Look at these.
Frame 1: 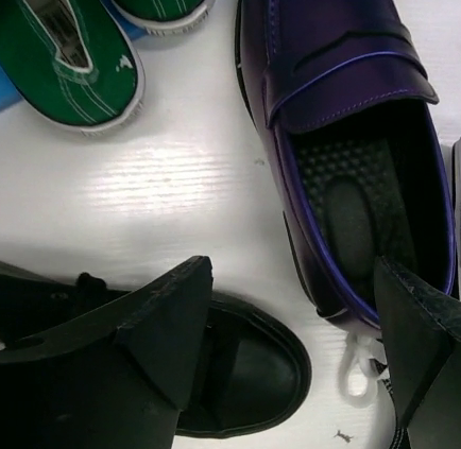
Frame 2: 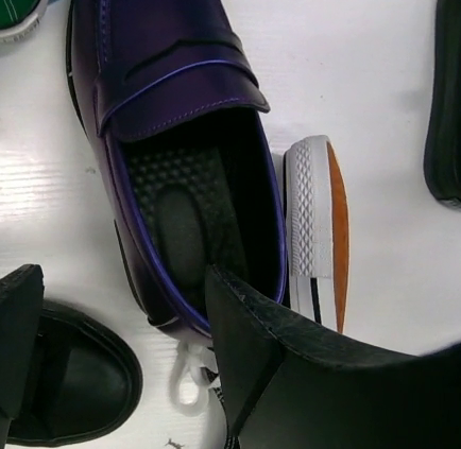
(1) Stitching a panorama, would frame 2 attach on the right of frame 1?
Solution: yes
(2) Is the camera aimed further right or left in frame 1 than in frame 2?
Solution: left
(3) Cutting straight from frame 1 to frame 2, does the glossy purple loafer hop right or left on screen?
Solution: left
